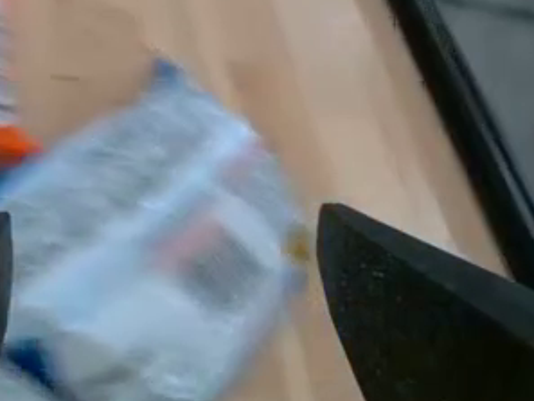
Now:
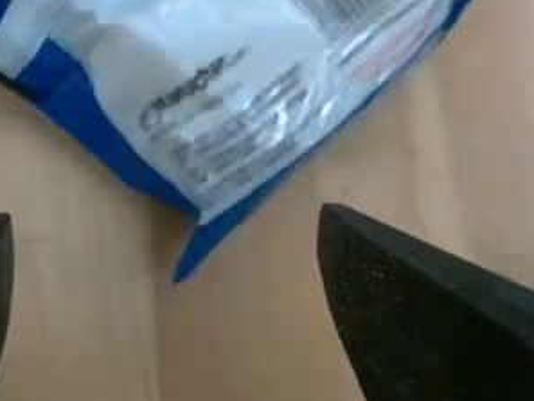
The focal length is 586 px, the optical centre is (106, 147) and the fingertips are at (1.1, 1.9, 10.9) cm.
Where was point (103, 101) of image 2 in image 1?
[71, 382]
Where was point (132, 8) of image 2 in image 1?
[84, 316]
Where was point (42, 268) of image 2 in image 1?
out of view
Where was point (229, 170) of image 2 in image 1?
out of view
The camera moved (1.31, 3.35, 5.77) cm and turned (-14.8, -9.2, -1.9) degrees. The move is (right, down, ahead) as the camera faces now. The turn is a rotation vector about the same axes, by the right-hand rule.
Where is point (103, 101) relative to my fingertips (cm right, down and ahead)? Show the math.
Match in image 1: (71, 382)
Lens distortion: small
Corrected for the turn = (71, 382) rotated by (14.8, 9.2, 1.9) degrees = (160, 220)
Disparity in y = 220 − 101 = 119 px
Pixels from centre = 220 − 147 = 73 px
Depth = (focal length × move down − pixels from centre × move ahead) / disparity = (586 × 3.35 − 73 × 5.77) / 119 = (1963.1 − 421.21) / 119 = 1541.89 / 119 = 13.0 cm
Right of the camera = (x − centre x) × depth / focal length = (103 − 106) × 13.0 / 586 = -0.1 cm
Down from the camera = (y − centre y) × depth / focal length = (101 − 147) × 13.0 / 586 = -1.0 cm
From the fingertips = (right, down, depth) − fingertips = (-0.1, -1.0, 13.0) − (1.1, 1.9, 10.9) = (-1.2, -2.9, 2.1) cm
If I closed now, would that point be between the fingertips? no
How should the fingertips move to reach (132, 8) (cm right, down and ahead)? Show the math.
Match in image 1: (84, 316)
Lens distortion: small
Corrected for the turn = (84, 316) rotated by (14.8, 9.2, 1.9) degrees = (175, 161)
Disparity in y = 161 − 8 = 153 px
Pixels from centre = 161 − 147 = 14 px
Depth = (focal length × move down − pixels from centre × move ahead) / disparity = (586 × 3.35 − 14 × 5.77) / 153 = (1963.1 − 80.78) / 153 = 1882.32 / 153 = 12.3 cm
Right of the camera = (x − centre x) × depth / focal length = (132 − 106) × 12.3 / 586 = 0.5 cm
Down from the camera = (y − centre y) × depth / focal length = (8 − 147) × 12.3 / 586 = -2.9 cm
From the fingertips = (right, down, depth) − fingertips = (0.5, -2.9, 12.3) − (1.1, 1.9, 10.9) = (-0.6, -4.8, 1.4) cm
If I closed now, would that point be between the fingertips? no
